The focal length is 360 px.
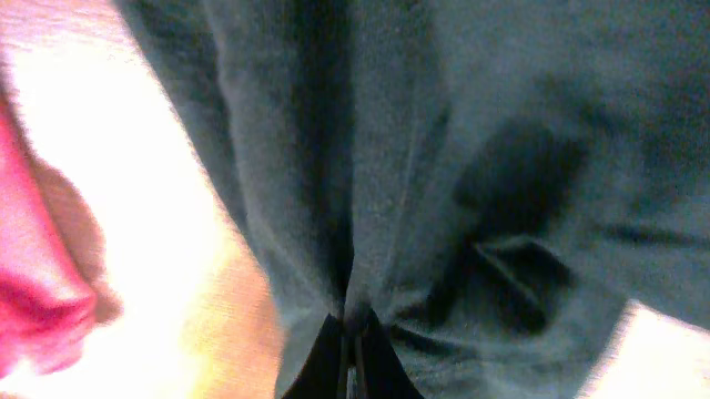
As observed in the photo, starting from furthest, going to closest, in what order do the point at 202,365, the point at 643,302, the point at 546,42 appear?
the point at 202,365
the point at 643,302
the point at 546,42

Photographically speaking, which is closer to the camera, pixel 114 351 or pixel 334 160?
pixel 334 160

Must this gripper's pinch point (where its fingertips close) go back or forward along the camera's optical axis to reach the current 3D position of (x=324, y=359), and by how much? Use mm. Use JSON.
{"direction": "back", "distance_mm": 29}

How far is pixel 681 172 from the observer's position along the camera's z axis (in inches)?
3.69

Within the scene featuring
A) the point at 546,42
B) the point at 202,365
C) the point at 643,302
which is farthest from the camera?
the point at 202,365

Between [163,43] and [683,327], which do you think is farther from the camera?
[683,327]

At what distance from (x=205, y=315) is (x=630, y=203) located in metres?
0.141

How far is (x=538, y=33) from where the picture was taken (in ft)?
0.275

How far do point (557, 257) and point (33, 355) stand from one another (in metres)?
0.177

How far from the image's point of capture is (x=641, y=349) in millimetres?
122

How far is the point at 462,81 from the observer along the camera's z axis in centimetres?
9.2

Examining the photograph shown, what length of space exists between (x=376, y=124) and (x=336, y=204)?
1.02 inches

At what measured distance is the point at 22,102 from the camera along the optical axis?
9.7 cm

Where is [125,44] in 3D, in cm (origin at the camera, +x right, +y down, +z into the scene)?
(-5.8, -3.9, 8.9)

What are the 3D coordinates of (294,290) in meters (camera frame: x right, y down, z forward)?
(-0.020, 0.030, 0.118)

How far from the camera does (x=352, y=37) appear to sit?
0.087m

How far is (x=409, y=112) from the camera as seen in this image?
94 mm

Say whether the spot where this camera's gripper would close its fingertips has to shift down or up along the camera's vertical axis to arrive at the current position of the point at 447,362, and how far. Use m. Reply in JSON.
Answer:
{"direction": "down", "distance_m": 0.026}

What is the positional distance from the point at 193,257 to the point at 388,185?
69mm

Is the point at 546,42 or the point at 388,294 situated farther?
the point at 388,294

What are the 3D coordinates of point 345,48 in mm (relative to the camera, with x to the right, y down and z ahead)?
(-3, -37, 88)

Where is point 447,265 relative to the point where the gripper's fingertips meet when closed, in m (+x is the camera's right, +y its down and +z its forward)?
(0.030, -0.013, 0.018)

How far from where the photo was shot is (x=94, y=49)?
9.0 centimetres

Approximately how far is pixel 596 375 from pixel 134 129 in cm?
17.3

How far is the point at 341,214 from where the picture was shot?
10.6 centimetres

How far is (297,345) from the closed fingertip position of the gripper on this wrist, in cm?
4.5

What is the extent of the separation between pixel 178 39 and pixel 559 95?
9.7cm
